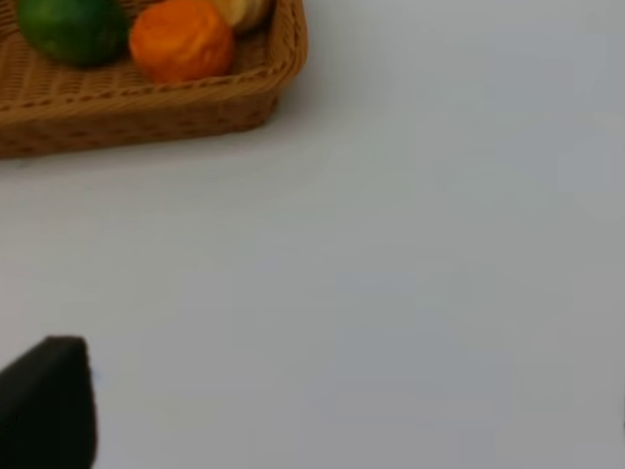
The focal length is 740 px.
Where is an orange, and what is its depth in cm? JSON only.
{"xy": [181, 36], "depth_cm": 52.9}
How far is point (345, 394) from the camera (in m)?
0.397
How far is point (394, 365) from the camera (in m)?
0.406
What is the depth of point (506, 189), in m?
0.490
